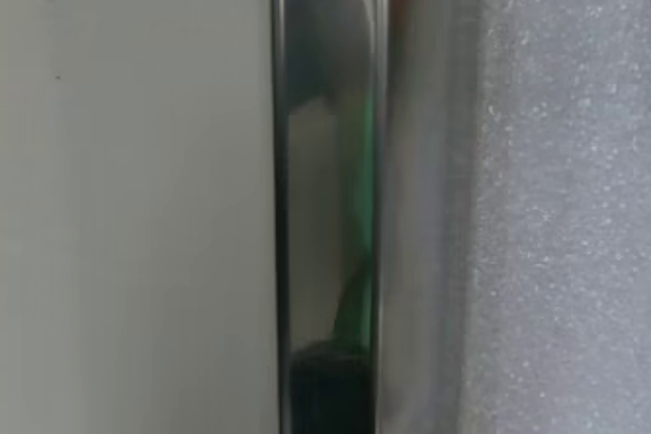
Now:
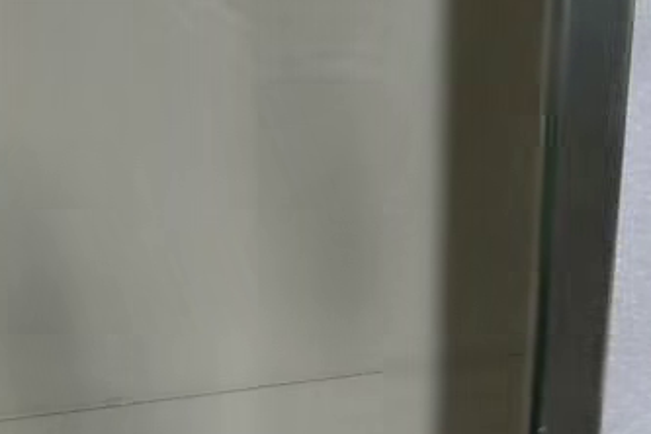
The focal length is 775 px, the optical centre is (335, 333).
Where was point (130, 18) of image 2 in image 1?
out of view
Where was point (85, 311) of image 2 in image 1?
out of view
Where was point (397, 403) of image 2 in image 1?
out of view
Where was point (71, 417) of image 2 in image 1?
out of view
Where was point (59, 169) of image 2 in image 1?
out of view
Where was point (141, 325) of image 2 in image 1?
out of view
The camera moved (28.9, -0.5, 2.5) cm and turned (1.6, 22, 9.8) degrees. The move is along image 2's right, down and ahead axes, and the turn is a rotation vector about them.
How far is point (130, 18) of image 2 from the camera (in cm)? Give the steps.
Match in image 1: out of view, so can't triangulate
Depth by eye ≈ 12.9 cm
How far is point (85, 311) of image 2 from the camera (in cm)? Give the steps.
Match in image 1: out of view, so can't triangulate
Depth by eye ≈ 13.9 cm
